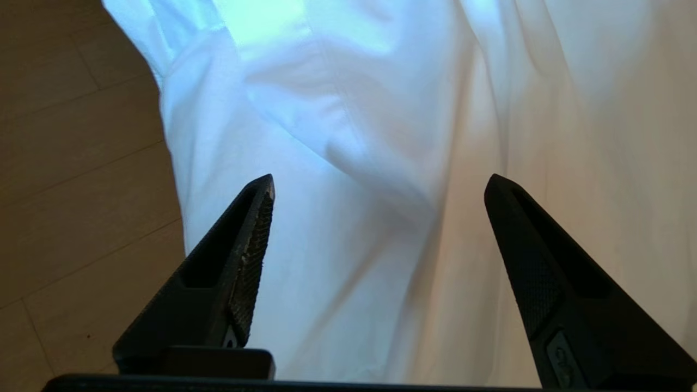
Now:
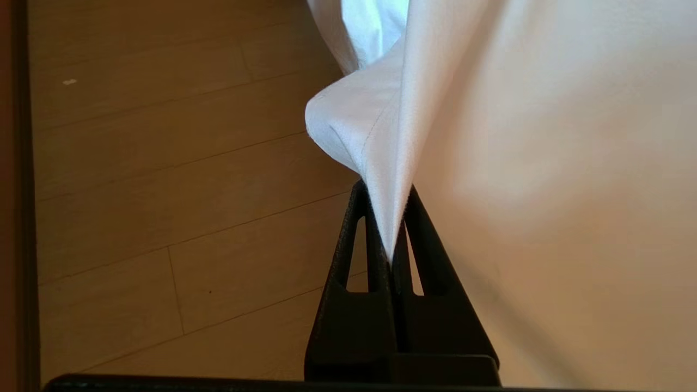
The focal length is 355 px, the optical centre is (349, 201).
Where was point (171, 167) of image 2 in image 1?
[8, 205]
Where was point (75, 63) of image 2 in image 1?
out of view
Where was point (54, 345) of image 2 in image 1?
out of view
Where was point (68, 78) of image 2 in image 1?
out of view
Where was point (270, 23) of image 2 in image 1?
[109, 20]
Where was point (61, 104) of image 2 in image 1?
out of view
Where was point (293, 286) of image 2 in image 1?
hidden
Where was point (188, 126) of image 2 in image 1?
[22, 153]
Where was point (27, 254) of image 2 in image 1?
out of view
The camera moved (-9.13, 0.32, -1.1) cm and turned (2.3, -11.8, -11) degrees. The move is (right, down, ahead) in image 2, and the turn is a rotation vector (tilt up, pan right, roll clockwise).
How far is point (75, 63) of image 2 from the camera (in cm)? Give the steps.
Match in image 1: out of view, so can't triangulate
Depth by eye ≈ 87.6 cm
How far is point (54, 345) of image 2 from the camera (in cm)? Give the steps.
Match in image 1: out of view, so can't triangulate
Depth by eye ≈ 67.6 cm
